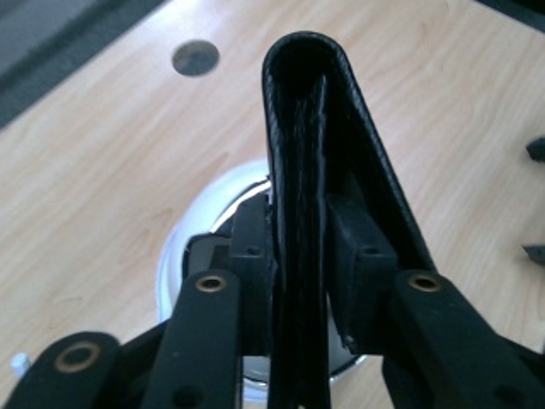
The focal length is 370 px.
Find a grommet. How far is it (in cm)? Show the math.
Position in the image: (196, 57)
Opposite edges: (172, 57), (218, 57)
Apparent size = 218 - 172 = 46 px
Actual size ~ 4.8 cm
Depth = focal length * actual size / apparent size = 370 * 4.8 / 46 = 38.6 cm
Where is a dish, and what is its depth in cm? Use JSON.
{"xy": [179, 247], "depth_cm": 19.1}
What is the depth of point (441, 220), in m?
0.304
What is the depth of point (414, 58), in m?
0.369
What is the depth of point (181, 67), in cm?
37.5
